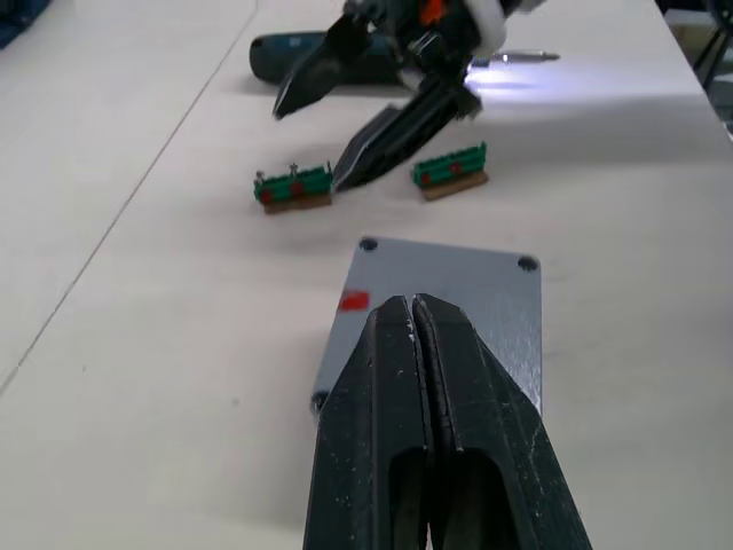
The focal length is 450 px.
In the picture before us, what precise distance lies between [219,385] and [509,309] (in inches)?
5.42

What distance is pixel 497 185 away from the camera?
0.286 metres

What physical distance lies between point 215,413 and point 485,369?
0.559 feet

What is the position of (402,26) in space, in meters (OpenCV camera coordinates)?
(0.018, -0.125, 0.227)

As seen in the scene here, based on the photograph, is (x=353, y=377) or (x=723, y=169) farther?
(x=723, y=169)

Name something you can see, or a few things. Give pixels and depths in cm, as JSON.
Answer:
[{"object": "lid", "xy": [457, 287], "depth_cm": 16.9}]

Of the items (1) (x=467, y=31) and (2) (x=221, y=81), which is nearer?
(1) (x=467, y=31)

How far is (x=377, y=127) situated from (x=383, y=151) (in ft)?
0.040

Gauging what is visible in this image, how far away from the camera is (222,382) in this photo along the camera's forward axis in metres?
0.215

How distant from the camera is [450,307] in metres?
0.081

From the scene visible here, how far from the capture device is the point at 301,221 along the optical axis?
27.5 cm

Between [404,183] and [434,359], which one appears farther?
[404,183]

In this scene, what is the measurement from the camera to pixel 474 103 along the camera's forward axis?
22.8 centimetres

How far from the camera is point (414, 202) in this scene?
0.280 metres

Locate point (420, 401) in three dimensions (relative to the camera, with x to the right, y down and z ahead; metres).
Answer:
(0.007, 0.018, 0.062)

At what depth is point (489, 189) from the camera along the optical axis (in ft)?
0.930

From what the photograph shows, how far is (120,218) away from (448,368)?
0.947 feet

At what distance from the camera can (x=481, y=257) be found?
6.94 inches
